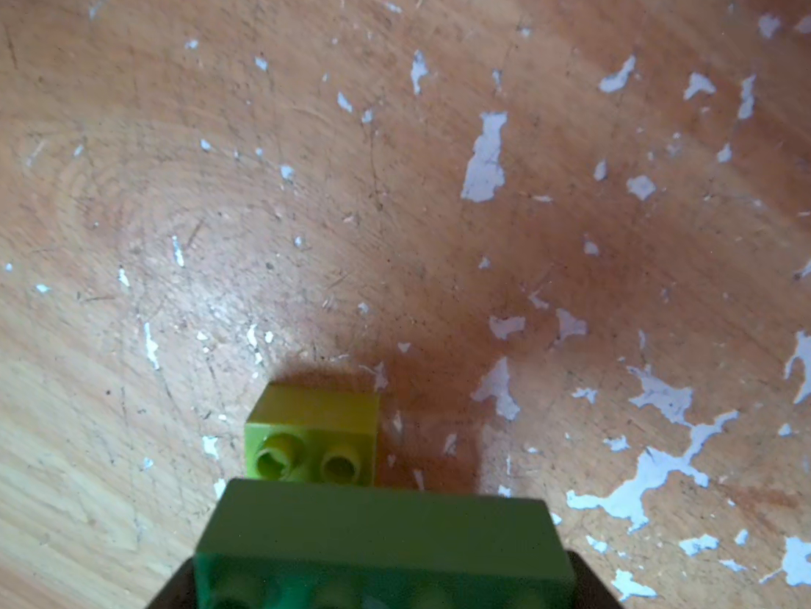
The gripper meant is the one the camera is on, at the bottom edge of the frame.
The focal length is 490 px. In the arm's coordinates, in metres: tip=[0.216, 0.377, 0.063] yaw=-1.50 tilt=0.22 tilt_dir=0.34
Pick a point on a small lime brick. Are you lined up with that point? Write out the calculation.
Small lime brick: at (311, 434)
Where the gripper would land: (388, 583)
Gap right in the image ≈ -0.020 m
Gap up in the image ≈ 0.014 m
Image right, in the arm's axes = (cos(yaw), sin(yaw)) = (cos(-1.50), sin(-1.50)) = (0.071, -0.997)
Image up, in the arm's axes = (-sin(yaw), cos(yaw)) = (0.997, 0.071)
Move = gap right * image right + gap up * image up = -0.020 * (0.071, -0.997) + 0.014 * (0.997, 0.071) = (0.013, 0.021) m
Target = tip + move = (0.216, 0.377) + (0.013, 0.021) = (0.229, 0.398) m
Distance to move = sqrt(0.013^2 + 0.021^2) = 0.025 m
Lined up (within 0.02 m)? 0.025 >= 0.02, so no
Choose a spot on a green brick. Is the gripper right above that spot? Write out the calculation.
Green brick: at (380, 548)
Where the gripper would land: (388, 583)
Gap right in the image ≈ -0.001 m
Gap up in the image ≈ 0.015 m
Image right, in the arm's axes = (cos(yaw), sin(yaw)) = (cos(-1.50), sin(-1.50)) = (0.071, -0.997)
Image up, in the arm's axes = (-sin(yaw), cos(yaw)) = (0.997, 0.071)
Move = gap right * image right + gap up * image up = -0.001 * (0.071, -0.997) + 0.015 * (0.997, 0.071) = (0.015, 0.002) m
Target = tip + move = (0.216, 0.377) + (0.015, 0.002) = (0.231, 0.379) m
Distance to move = sqrt(0.015^2 + 0.002^2) = 0.015 m
Lined up (within 0.02 m)? 0.015 < 0.02, so yes
